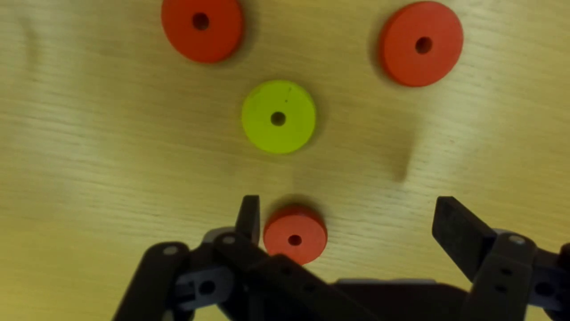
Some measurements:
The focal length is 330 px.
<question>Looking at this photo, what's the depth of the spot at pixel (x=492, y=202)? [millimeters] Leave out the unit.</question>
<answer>187</answer>
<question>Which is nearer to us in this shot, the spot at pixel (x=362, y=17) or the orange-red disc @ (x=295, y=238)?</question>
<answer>spot at pixel (x=362, y=17)</answer>
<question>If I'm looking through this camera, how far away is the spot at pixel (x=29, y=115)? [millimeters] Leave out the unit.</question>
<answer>172</answer>
